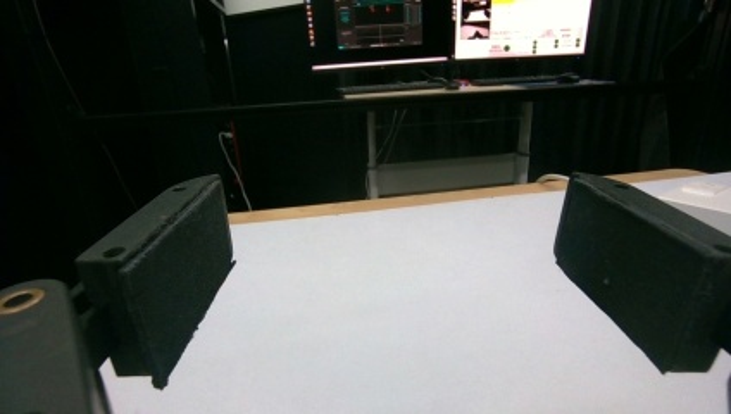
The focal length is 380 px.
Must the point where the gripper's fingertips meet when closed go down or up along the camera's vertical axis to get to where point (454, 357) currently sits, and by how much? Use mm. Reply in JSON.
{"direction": "down", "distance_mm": 88}

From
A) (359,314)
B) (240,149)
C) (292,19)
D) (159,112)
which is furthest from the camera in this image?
(240,149)

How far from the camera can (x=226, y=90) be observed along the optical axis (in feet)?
6.69

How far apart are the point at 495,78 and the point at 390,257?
63.00 inches

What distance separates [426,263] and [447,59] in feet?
5.26

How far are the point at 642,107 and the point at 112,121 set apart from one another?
258.1 centimetres

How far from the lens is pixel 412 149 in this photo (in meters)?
2.11

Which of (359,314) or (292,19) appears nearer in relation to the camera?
(359,314)

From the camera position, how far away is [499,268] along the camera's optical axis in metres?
0.32

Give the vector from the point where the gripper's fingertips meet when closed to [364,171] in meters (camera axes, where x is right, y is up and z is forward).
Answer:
(-0.016, 0.203, 2.006)

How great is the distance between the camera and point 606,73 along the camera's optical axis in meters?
2.10

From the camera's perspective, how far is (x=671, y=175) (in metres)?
0.59

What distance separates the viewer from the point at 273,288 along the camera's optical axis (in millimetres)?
307

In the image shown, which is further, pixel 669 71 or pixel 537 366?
pixel 669 71

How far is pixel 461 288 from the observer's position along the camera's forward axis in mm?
294

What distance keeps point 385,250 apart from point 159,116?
3.394 ft

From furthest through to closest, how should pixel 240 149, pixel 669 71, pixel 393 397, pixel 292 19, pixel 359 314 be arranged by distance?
pixel 240 149
pixel 292 19
pixel 669 71
pixel 359 314
pixel 393 397

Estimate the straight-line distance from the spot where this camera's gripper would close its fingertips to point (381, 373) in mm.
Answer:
140

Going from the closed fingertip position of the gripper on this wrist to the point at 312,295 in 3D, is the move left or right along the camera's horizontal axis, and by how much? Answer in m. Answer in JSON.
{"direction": "left", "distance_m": 0.052}

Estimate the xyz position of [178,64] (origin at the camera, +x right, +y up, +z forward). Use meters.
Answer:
(-0.696, 0.530, 1.382)

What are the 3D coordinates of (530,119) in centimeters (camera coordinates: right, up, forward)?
(80.9, 43.0, 183.5)

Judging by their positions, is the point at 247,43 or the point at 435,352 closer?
the point at 435,352

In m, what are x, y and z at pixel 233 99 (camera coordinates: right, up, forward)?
(-0.733, 0.600, 2.070)

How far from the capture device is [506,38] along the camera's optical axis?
5.594 feet

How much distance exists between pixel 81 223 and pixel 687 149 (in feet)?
6.42

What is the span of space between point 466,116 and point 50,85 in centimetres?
174.8

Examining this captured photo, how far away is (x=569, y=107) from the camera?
2.14m
